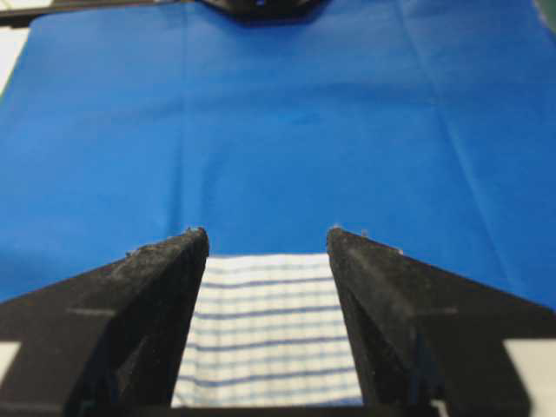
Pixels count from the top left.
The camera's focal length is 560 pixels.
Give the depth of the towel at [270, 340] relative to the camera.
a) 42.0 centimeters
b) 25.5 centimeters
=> a)
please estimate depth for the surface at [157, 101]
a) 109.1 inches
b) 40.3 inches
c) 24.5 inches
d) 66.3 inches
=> c)
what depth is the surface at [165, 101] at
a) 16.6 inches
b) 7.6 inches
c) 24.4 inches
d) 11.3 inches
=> c)
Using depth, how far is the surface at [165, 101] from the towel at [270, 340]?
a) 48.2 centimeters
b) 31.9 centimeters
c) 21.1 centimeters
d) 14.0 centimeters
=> b)
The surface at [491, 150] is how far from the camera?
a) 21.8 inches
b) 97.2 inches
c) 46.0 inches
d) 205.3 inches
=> a)
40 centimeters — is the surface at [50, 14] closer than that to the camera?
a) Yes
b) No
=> b)
